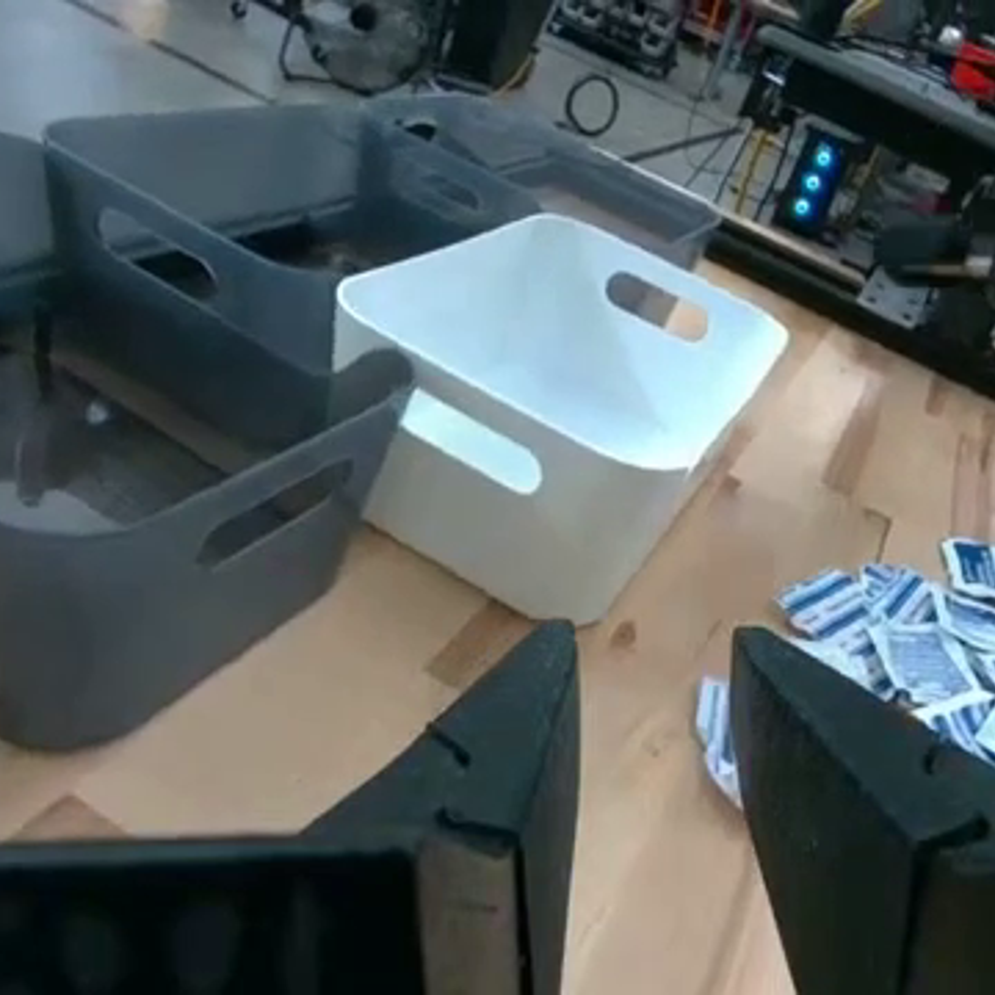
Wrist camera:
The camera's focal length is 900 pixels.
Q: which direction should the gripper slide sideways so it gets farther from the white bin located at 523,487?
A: Right
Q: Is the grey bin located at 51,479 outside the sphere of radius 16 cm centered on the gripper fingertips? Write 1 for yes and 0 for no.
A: 1
